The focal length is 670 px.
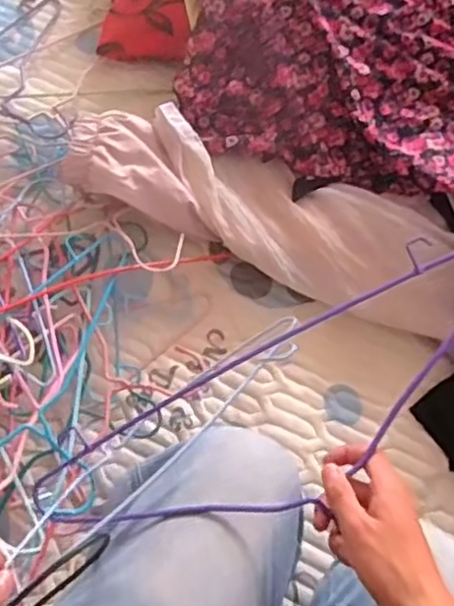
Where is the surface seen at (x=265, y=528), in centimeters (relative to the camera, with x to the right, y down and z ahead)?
(3.0, 18.4, 58.7)

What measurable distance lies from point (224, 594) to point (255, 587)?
0.032 m

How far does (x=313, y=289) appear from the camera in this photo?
77.3cm

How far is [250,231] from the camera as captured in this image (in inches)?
30.10

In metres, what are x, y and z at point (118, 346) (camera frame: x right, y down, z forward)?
(-0.120, 0.047, 0.740)

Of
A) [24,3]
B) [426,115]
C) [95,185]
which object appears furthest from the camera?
[24,3]

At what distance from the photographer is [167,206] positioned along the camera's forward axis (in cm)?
74.3

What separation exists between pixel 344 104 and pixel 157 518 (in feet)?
1.643

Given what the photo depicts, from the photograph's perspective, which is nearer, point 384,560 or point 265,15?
point 384,560

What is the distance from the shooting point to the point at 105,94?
33.97 inches

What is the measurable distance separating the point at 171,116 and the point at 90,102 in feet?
0.489

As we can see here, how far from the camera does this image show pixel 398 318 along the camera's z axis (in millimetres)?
781

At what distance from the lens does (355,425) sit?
2.505 feet

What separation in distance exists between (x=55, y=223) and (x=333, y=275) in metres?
0.326

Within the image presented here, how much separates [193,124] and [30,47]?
0.270 metres

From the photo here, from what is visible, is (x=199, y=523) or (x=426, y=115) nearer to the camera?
(x=199, y=523)

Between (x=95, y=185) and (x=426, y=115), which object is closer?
(x=95, y=185)

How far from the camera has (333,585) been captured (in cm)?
62.8

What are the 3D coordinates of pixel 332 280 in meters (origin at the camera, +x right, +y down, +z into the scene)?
(0.118, -0.027, 0.778)

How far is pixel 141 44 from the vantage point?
0.854 meters

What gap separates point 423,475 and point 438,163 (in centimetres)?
33.6

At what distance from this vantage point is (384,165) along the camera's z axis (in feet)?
2.567

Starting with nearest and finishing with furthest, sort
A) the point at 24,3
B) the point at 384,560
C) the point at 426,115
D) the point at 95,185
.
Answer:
the point at 384,560 < the point at 95,185 < the point at 426,115 < the point at 24,3
